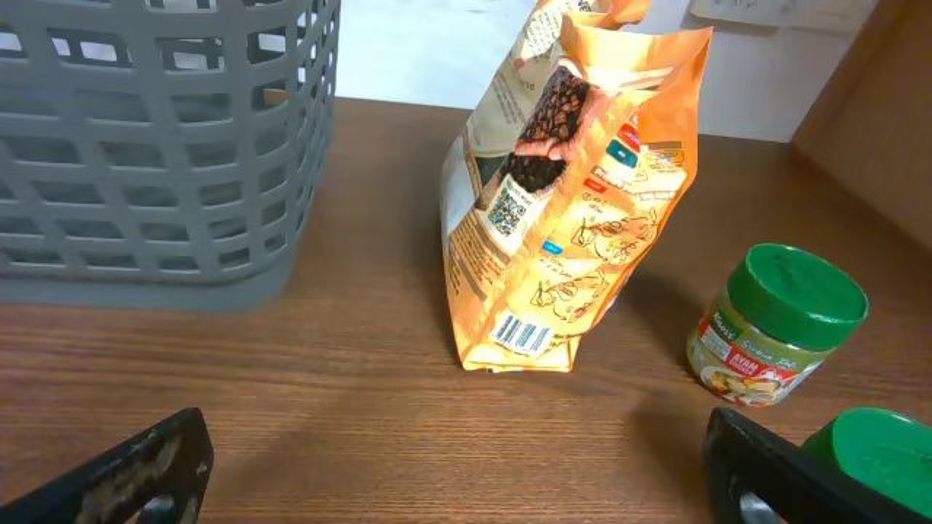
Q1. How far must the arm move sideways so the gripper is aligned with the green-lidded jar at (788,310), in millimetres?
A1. right 173 mm

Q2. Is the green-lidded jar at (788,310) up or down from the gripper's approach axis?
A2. down

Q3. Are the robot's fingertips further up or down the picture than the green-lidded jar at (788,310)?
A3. down

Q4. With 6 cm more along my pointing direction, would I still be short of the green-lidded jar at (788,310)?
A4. yes

